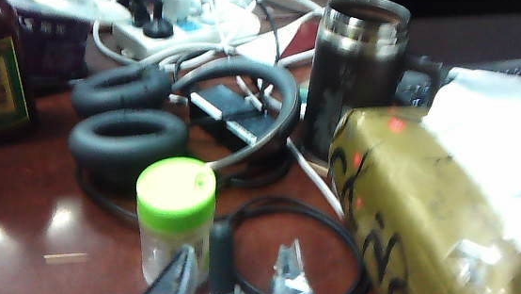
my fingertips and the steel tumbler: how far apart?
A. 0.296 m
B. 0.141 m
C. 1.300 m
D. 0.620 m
A.
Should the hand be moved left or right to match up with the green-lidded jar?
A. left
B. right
A.
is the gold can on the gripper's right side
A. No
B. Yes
B.
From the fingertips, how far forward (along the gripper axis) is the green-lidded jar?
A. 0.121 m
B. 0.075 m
A.
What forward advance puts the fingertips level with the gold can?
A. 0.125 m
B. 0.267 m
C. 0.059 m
A.
